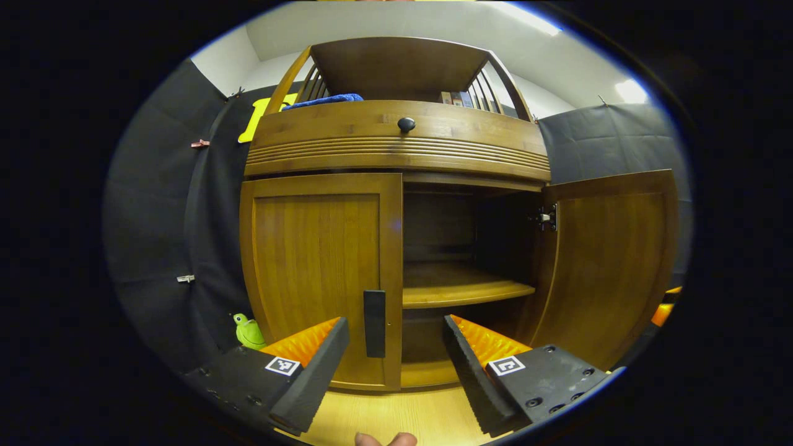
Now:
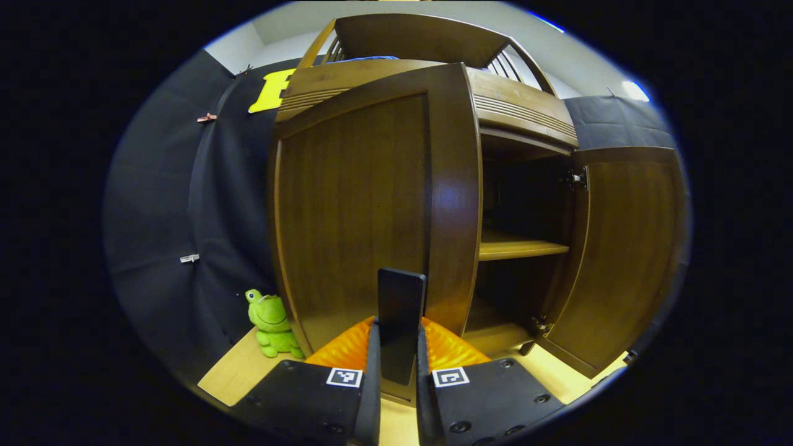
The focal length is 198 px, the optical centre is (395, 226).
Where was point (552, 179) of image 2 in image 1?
[523, 217]
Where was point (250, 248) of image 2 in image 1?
[240, 273]
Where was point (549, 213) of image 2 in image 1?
[519, 252]
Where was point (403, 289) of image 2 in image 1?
moved
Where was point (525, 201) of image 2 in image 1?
[498, 237]
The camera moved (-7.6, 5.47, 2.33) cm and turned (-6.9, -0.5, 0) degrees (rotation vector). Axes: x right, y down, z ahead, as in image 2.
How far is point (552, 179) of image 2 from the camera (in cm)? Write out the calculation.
Same point in image 1: (523, 217)
Lens distortion: too large to triangulate
Depth ≈ 33.0 cm
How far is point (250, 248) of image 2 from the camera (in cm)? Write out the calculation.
Same point in image 1: (240, 273)
Lens distortion: too large to triangulate
Depth ≈ 66.4 cm
